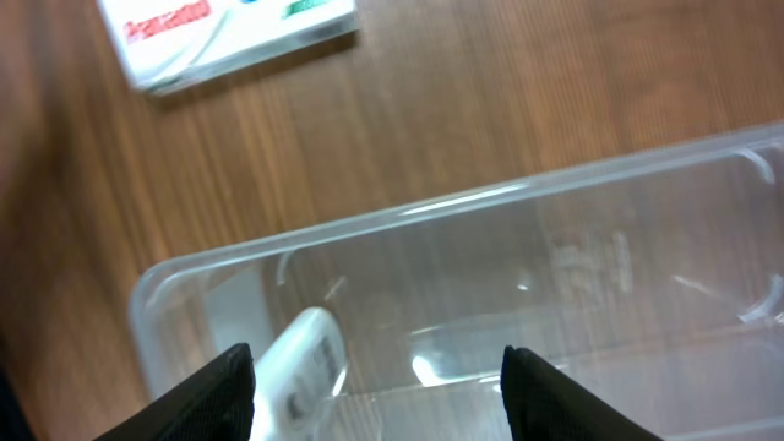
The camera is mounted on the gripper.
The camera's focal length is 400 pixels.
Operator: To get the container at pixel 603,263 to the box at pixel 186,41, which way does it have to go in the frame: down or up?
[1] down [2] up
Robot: [2] up
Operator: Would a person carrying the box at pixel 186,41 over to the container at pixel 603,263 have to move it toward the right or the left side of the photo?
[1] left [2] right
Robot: [2] right
